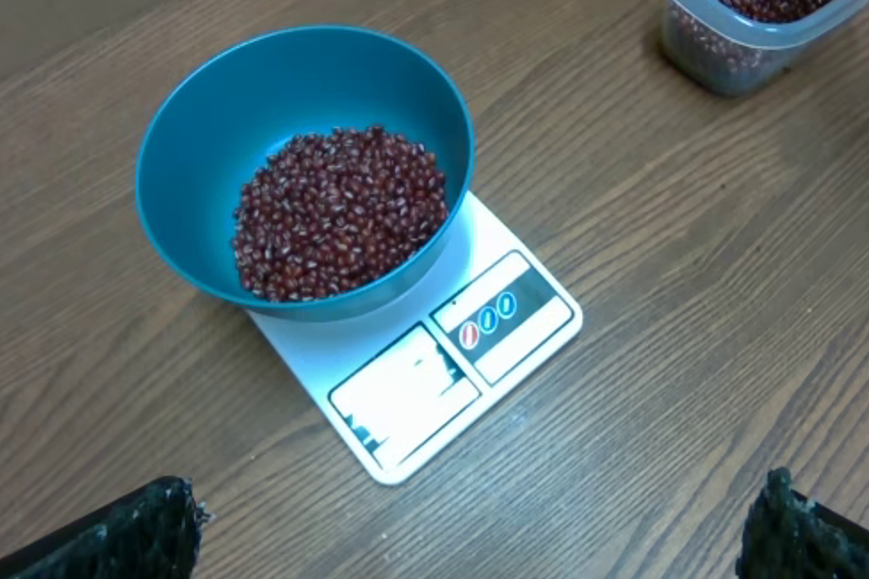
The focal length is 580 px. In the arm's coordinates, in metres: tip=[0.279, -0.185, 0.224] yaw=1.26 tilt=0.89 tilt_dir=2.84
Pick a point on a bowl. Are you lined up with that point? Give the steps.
Bowl: at (248, 109)
Spot straight below the gripper: (481, 551)
Offset right in the image ≈ -0.137 m
Offset up in the image ≈ 0.233 m
Image right, in the arm's axes = (cos(yaw), sin(yaw)) = (cos(1.26), sin(1.26)) = (0.306, 0.952)
Image up, in the arm's axes = (-sin(yaw), cos(yaw)) = (-0.952, 0.306)
Move = offset right * image right + offset up * image up = -0.137 * (0.306, 0.952) + 0.233 * (-0.952, 0.306) = (-0.264, -0.059) m
Target = tip + move = (0.279, -0.185) + (-0.264, -0.059) = (0.015, -0.244) m
Distance to move = sqrt((-0.264)^2 + (-0.059)^2) = 0.271 m
Lined up (within 0.02 m)? 0.271 >= 0.02, so no
